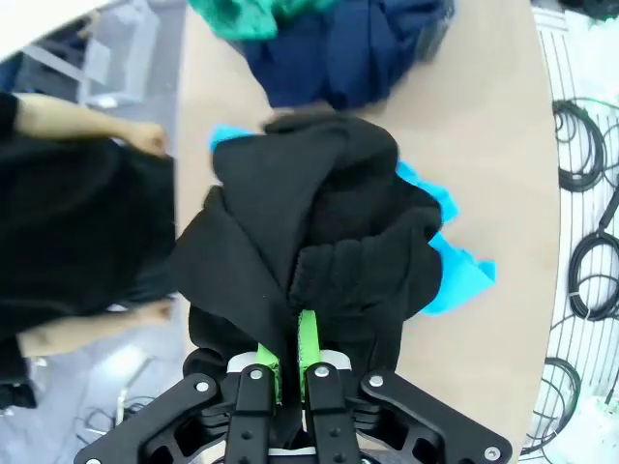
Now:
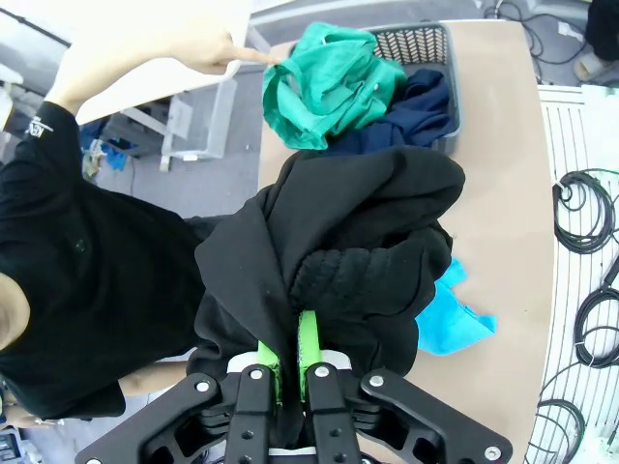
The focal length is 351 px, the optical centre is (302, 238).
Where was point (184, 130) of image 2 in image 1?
[101, 73]
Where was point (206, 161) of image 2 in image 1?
[126, 107]
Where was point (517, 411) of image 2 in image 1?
[521, 376]
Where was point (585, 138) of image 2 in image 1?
[572, 66]
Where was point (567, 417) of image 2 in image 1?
[561, 376]
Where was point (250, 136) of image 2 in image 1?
[171, 75]
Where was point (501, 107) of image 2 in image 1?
[489, 14]
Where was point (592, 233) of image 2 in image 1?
[583, 169]
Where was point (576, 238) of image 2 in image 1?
[567, 174]
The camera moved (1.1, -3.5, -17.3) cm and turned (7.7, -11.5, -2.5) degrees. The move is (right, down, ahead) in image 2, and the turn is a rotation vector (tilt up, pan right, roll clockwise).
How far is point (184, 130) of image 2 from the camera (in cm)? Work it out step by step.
Match in image 1: (101, 73)
Lens distortion: too large to triangulate
Estimated depth: about 194.3 cm
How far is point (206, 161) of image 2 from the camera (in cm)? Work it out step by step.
Match in image 1: (126, 107)
Lens distortion: too large to triangulate
Estimated depth: about 192.2 cm
